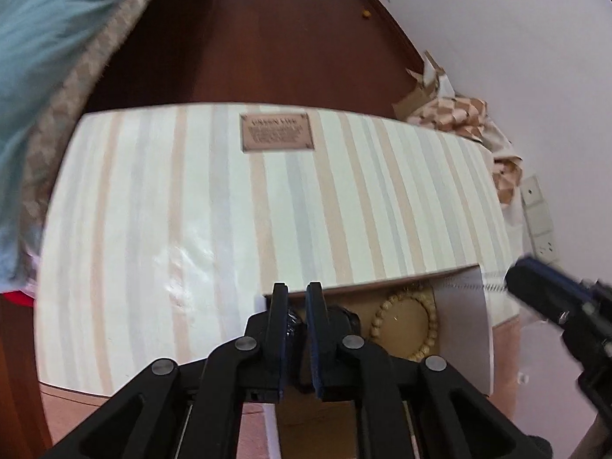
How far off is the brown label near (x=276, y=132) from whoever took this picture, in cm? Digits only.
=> 27.2
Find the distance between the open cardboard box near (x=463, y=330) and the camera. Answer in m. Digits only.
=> 0.190
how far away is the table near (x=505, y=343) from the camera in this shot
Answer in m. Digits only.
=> 0.231
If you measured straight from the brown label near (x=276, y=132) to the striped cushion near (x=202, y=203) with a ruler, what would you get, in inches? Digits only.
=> 4.2
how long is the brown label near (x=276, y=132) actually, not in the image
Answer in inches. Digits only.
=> 2.9
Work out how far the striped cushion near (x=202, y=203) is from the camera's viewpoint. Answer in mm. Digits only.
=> 235
